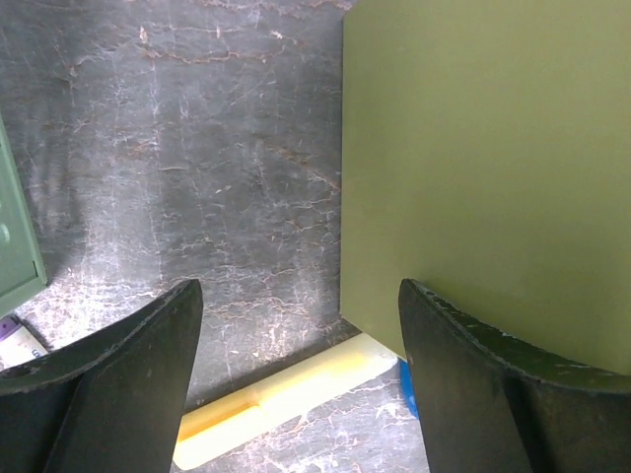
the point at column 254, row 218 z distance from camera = 20.4 cm
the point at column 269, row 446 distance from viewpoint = 21.7 cm
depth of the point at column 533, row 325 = 10.4 cm
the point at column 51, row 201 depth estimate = 17.7 cm
